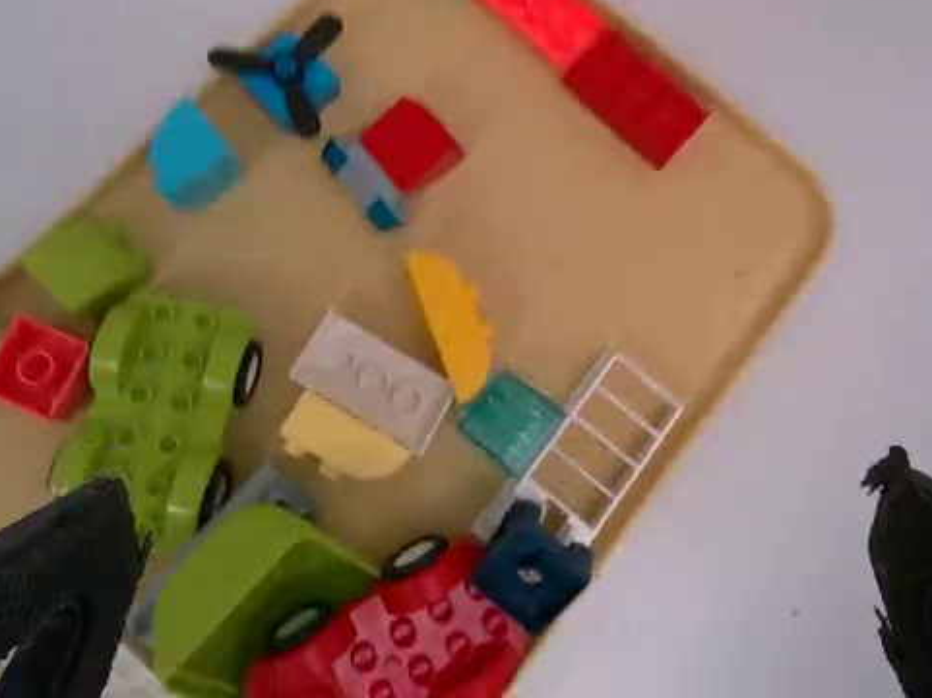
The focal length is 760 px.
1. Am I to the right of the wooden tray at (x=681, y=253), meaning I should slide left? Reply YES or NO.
NO
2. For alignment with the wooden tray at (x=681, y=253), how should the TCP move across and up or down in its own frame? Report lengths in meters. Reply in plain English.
Aligning the claw with the wooden tray at (x=681, y=253) in the end effector's frame takes 0.084m to the right and 0.091m down.
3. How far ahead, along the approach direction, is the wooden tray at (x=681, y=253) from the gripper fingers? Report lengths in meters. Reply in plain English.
In the pointing direction, the distance still to close between the jaws and the wooden tray at (x=681, y=253) is 0.250m.
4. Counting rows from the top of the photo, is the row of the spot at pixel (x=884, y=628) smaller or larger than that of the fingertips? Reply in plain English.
The row number is larger for the spot at pixel (x=884, y=628).
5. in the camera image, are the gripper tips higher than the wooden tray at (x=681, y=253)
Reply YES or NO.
NO.
